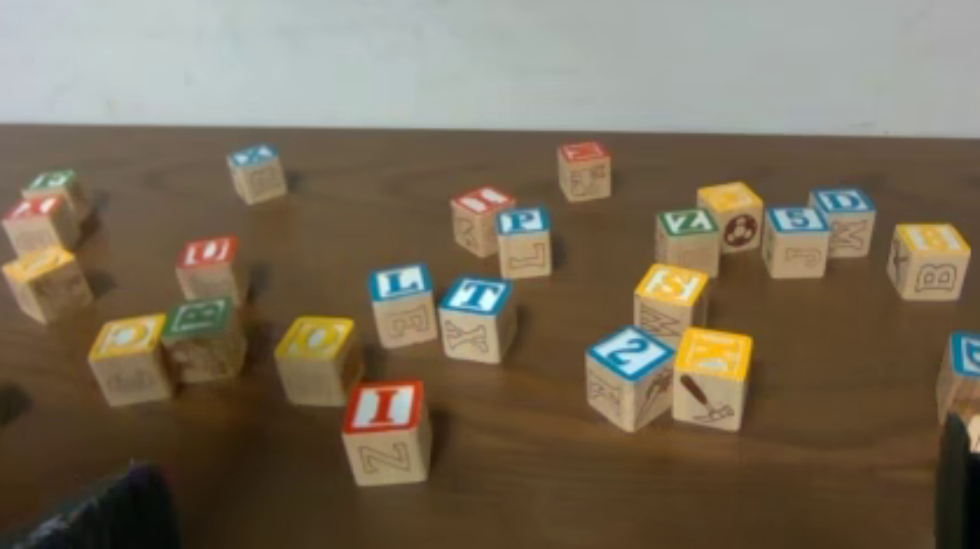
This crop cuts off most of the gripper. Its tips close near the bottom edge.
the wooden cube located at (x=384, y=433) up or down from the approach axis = down
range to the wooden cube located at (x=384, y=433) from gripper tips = 8.6 inches
